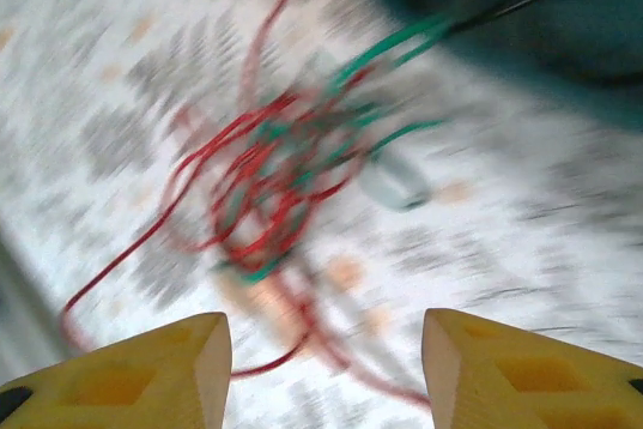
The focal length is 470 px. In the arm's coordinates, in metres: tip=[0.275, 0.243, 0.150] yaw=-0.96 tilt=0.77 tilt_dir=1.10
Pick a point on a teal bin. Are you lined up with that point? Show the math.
Teal bin: at (637, 24)
Spot straight below the gripper: (447, 290)
Gap right in the image ≈ 0.089 m
Gap up in the image ≈ 0.108 m
Image right, in the arm's axes = (cos(yaw), sin(yaw)) = (cos(-0.96), sin(-0.96)) = (0.574, -0.819)
Image up, in the arm's axes = (-sin(yaw), cos(yaw)) = (0.819, 0.574)
Move = gap right × image right + gap up × image up = 0.089 × (0.574, -0.819) + 0.108 × (0.819, 0.574) = (0.140, -0.011) m
Goal = tip + move = (0.275, 0.243) + (0.140, -0.011) = (0.415, 0.232) m
Length of the move = √(0.140² + (-0.011)²) = 0.140 m
Lined up (within 0.02 m)? 0.140 ≥ 0.02, so no
